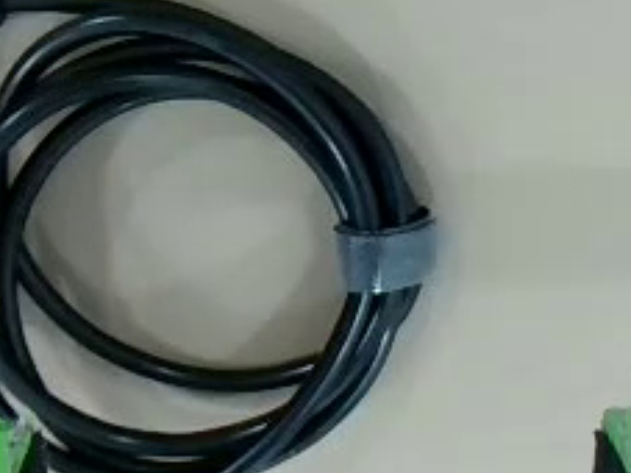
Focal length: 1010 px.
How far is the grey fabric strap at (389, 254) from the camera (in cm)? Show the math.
True size ~ 2.1 cm
Opposite edges: (340, 263), (436, 247)
Size in pixels = sqrt((436 - 340)**2 + (263 - 247)**2) = 97 px
Distance = focal length * true size / size in pixels = 1010 * 2.1 / 97 = 21.9 cm
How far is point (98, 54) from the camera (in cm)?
20.7
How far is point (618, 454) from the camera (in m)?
0.125
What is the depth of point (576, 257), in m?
0.229
